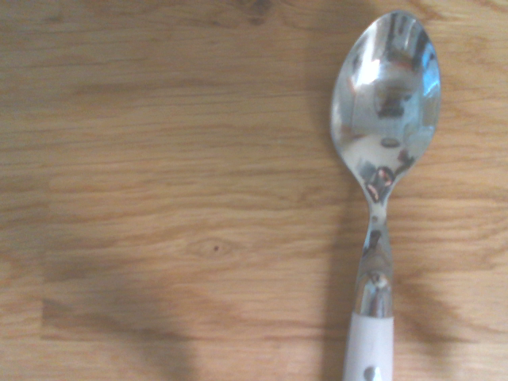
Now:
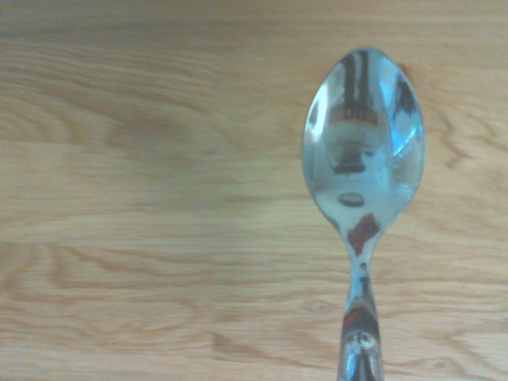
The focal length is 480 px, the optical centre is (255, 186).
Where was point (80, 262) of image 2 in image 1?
out of view
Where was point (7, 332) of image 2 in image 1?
out of view
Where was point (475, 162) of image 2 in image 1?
[444, 24]
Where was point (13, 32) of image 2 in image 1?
out of view
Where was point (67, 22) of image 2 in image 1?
out of view
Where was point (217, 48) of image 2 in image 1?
out of view
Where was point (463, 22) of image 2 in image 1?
out of view
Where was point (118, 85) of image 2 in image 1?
out of view
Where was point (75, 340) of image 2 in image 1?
out of view
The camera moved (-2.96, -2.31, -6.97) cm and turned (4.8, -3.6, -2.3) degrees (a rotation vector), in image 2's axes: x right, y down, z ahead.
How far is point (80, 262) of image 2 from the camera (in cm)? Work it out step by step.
Same point in image 1: out of view, so can't triangulate
Estimated depth ≈ 22.5 cm
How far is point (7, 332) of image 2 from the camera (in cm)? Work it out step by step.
Same point in image 1: out of view, so can't triangulate
Estimated depth ≈ 23.5 cm
